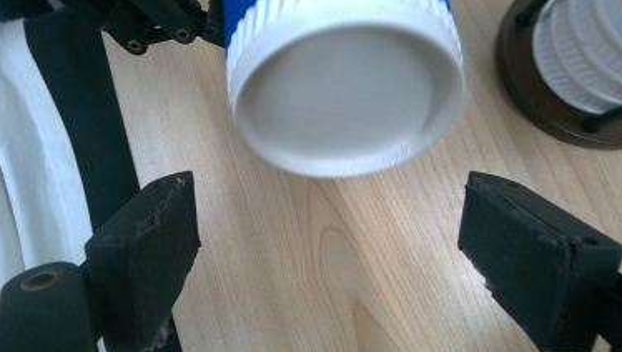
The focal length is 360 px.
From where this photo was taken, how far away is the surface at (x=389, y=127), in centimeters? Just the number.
10
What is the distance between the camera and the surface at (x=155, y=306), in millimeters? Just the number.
71
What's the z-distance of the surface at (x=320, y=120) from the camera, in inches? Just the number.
4
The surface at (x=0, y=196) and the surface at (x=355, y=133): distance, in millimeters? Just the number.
291
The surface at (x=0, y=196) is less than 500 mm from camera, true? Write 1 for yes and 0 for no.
1
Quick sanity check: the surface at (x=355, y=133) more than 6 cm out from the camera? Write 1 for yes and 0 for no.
1
